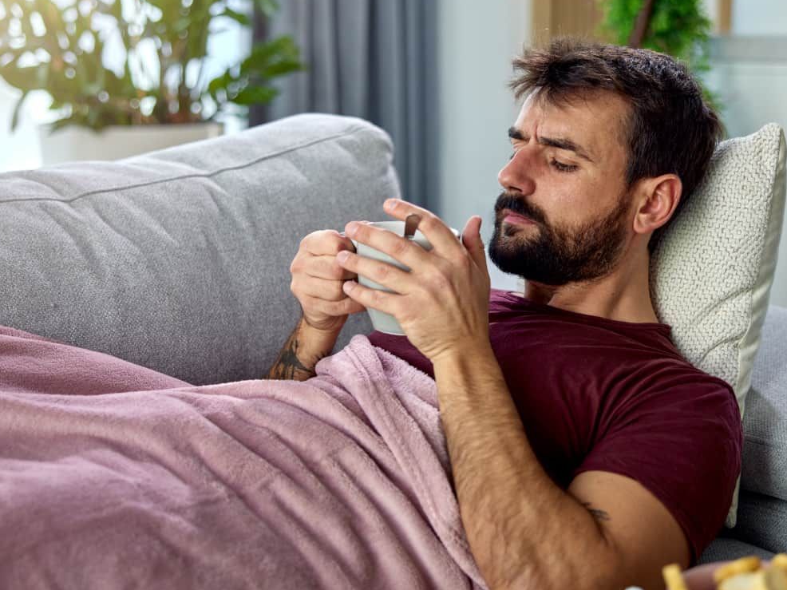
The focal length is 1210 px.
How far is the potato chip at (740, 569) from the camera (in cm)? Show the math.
Opposite edges: (714, 576), (760, 561)
Real size ≈ 3.3 cm
Size in pixels = √((760 − 714)² + (576 − 561)²) = 48 px
Depth = focal length × real size ÷ size in pixels = 1210 × 3.3 ÷ 48 = 83.2 cm
